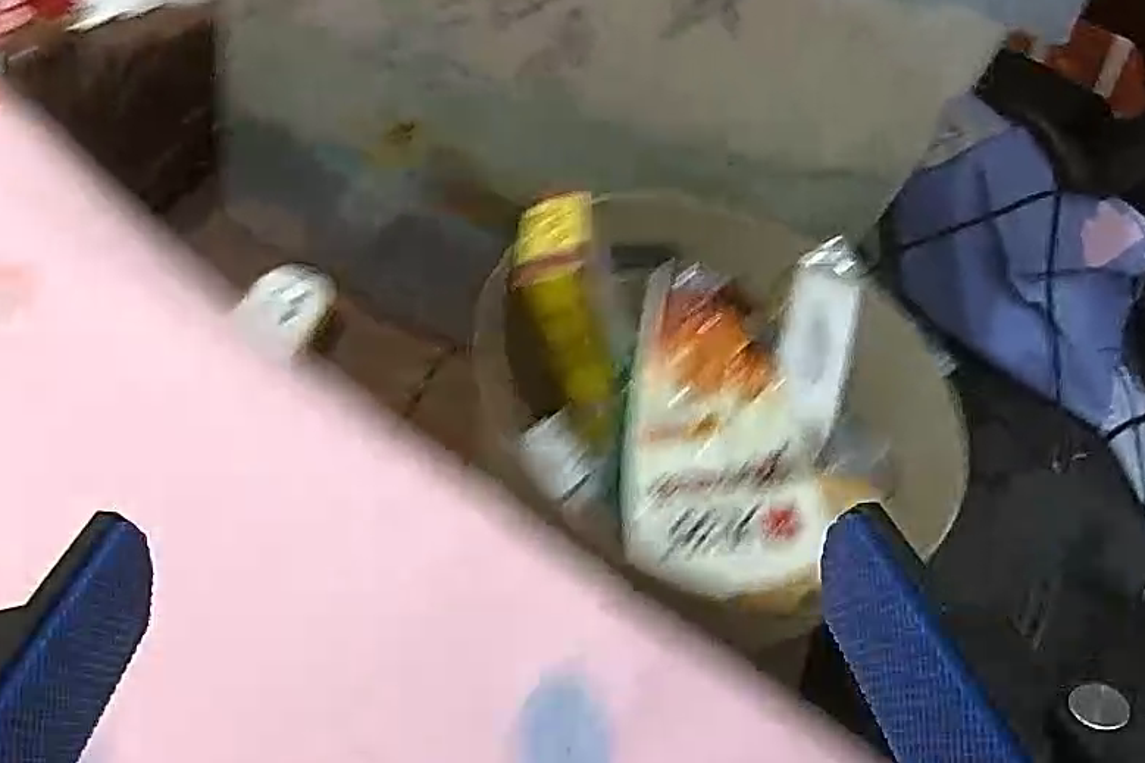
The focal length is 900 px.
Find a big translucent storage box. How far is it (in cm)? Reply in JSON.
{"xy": [591, 63], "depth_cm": 42.5}
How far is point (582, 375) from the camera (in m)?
0.35
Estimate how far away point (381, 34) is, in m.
0.47
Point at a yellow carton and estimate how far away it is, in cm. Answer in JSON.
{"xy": [569, 299], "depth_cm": 33.7}
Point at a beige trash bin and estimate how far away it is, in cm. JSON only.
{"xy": [937, 431], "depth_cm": 37.1}
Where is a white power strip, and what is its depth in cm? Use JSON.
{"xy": [290, 306], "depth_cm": 57.4}
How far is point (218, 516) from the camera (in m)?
0.25
